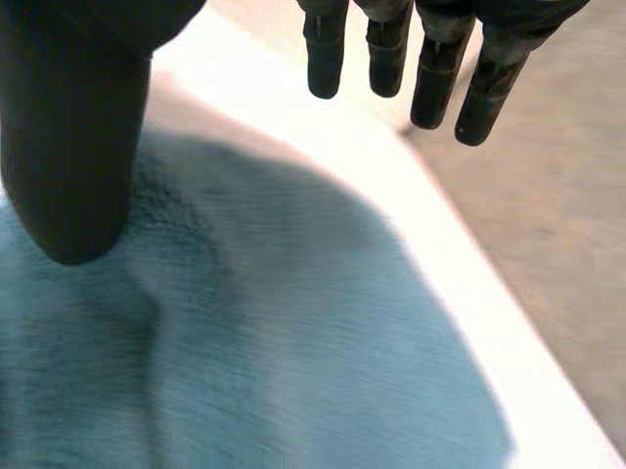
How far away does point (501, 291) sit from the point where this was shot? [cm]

About 59.9 cm.

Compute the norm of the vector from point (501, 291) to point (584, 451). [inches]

I'd say 9.0 in.

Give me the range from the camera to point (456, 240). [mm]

About 613 mm.

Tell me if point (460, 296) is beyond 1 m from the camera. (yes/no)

No

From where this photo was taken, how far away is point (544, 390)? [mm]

It's 464 mm away.

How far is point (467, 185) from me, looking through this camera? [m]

Maybe 0.728 m.

